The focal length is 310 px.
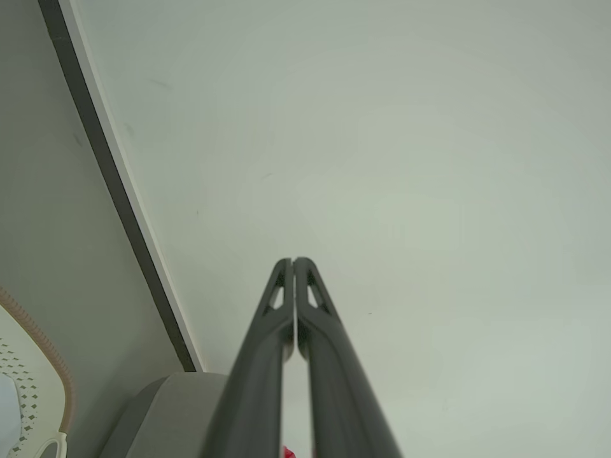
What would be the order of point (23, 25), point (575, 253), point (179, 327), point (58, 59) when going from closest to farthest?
point (23, 25) → point (58, 59) → point (575, 253) → point (179, 327)

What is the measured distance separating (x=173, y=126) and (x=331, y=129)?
0.327 meters

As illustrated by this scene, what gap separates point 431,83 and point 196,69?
443mm

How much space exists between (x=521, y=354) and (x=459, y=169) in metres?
0.616

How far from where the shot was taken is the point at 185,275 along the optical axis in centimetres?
80.7

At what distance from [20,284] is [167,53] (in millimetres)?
485

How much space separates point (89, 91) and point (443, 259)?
2.814 ft

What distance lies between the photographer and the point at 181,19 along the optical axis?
0.553m

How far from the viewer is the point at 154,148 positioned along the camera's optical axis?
2.158 ft

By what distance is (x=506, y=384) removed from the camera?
3.113 ft

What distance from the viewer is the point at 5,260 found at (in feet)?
1.465

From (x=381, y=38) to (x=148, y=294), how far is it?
81.2 centimetres

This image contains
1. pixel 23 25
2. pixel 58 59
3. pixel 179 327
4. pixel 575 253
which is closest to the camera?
pixel 23 25

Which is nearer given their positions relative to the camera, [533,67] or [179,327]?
[533,67]

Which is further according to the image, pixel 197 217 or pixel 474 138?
pixel 197 217

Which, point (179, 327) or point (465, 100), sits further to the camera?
point (179, 327)

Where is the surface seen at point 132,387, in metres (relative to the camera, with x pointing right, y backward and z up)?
(-0.430, -0.718, -0.393)

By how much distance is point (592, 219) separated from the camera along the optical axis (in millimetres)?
699

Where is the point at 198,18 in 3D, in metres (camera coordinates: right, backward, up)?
(-0.192, -0.552, 0.380)

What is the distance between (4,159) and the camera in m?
0.461

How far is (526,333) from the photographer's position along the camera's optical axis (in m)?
0.854

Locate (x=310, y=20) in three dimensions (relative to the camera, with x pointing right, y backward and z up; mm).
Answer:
(9, -554, 366)

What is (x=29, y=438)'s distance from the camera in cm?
34.9
